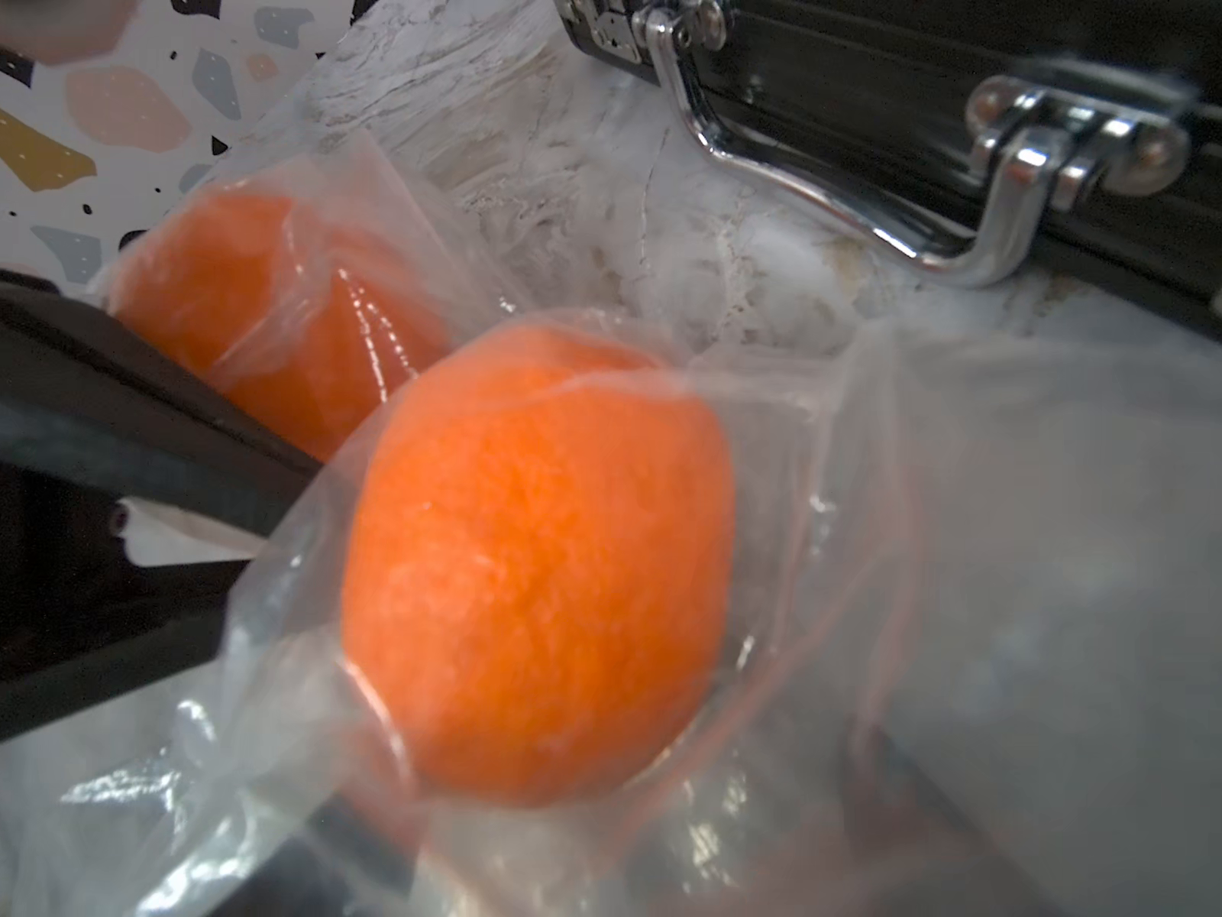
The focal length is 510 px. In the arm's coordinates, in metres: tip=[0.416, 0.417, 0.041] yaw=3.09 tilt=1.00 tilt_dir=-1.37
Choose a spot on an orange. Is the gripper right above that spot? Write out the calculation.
Orange: at (329, 335)
Spot straight below the gripper: (669, 749)
Error right in the picture: about -0.059 m
Error up in the picture: about 0.075 m
Picture right, in the arm's axes = (cos(yaw), sin(yaw)) = (cos(3.09), sin(3.09)) = (-0.999, 0.052)
Picture up, in the arm's axes = (-sin(yaw), cos(yaw)) = (-0.052, -0.999)
Move = error right * picture right + error up * picture up = -0.059 * (-0.999, 0.052) + 0.075 * (-0.052, -0.999) = (0.055, -0.078) m
Target = tip + move = (0.416, 0.417) + (0.055, -0.078) = (0.471, 0.339) m
Distance to move = sqrt(0.055^2 + (-0.078)^2) = 0.095 m
Lined up (within 0.02 m)? 0.095 >= 0.02, so no
